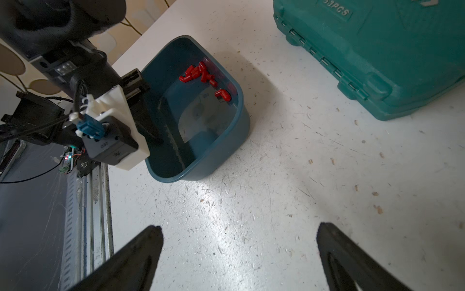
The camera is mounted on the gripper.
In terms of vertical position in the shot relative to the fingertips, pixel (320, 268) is further down.
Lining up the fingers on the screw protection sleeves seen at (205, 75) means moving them 6.1 cm left and 5.6 cm up.
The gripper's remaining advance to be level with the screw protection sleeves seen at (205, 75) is 26.9 cm.
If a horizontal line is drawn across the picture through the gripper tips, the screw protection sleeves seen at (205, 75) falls above it.
